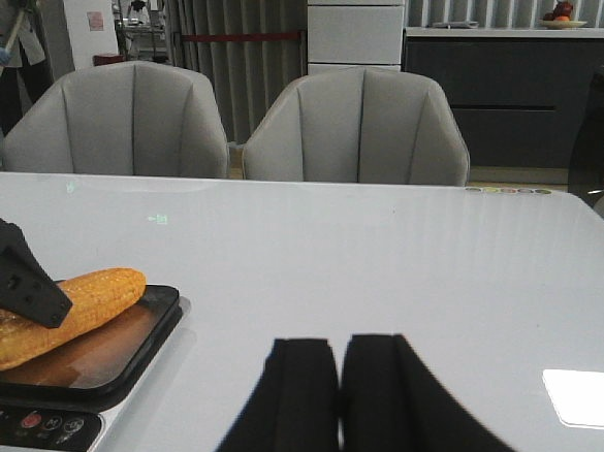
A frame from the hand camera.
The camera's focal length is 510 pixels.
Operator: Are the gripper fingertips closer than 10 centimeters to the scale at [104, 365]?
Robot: No
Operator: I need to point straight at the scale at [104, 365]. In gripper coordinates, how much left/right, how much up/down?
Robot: Left by 16.2 centimeters, down by 14.2 centimeters
